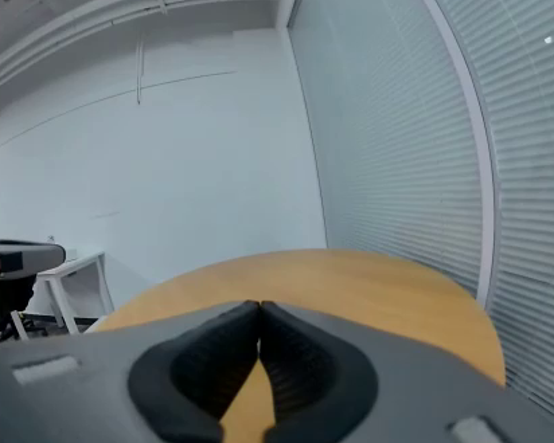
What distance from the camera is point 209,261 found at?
5.450ft

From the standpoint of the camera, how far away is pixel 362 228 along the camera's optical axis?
3.337ft

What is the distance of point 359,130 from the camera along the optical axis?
0.87 meters

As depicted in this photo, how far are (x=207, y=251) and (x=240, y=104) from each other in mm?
1321

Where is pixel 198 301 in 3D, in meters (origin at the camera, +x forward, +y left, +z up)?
(0.584, 0.237, -0.250)

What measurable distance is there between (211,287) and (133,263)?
137.6 centimetres

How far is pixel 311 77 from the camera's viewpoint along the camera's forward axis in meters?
1.19

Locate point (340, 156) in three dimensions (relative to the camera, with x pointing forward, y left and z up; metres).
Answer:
(1.088, -0.364, 0.362)

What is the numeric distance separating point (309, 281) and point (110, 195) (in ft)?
6.00

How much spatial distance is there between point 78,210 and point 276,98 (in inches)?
84.34

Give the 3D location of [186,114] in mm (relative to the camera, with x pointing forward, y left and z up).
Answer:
(1523, 790, 930)

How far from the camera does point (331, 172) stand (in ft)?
4.07

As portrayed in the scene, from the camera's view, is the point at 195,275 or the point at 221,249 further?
the point at 221,249

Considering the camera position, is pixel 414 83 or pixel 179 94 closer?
pixel 414 83

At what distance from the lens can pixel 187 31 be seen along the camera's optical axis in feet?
4.73

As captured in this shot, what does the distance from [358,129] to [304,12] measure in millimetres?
1024

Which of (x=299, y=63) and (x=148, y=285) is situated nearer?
(x=299, y=63)

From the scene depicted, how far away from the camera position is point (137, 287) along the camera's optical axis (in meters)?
1.59

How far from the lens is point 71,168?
1359 mm

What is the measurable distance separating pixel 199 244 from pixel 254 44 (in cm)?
198.5

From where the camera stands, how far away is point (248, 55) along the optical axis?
5.100ft

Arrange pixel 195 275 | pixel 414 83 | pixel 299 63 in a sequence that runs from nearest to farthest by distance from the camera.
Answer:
pixel 414 83, pixel 195 275, pixel 299 63

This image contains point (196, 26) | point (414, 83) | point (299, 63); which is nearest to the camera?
point (414, 83)
